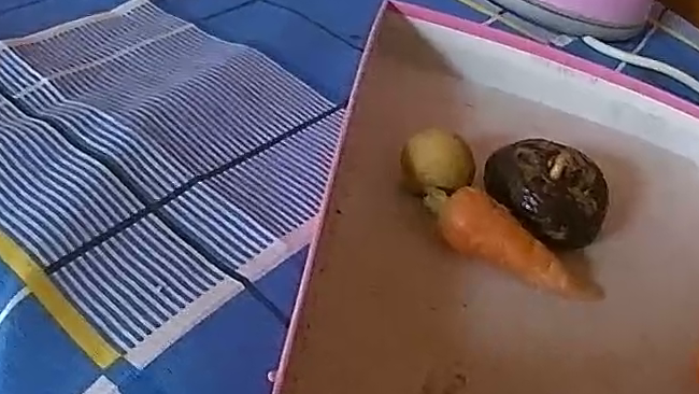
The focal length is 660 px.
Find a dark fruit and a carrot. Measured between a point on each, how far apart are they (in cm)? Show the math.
Dark fruit: pixel (551, 185), depth: about 21.4 cm
Carrot: pixel (473, 224), depth: about 20.4 cm
Offset in the image plane: about 3.5 cm
Depth offset = 21.4 - 20.4 = 1.0 cm
Straight-line distance = sqrt(offset in the image plane^2 + depth offset^2) = sqrt(3.5^2 + 1.0^2) = 3.6 cm
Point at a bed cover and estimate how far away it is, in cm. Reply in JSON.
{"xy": [25, 126], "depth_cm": 23.0}
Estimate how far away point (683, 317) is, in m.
0.21
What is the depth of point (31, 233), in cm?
19.6
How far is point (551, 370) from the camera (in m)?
0.19
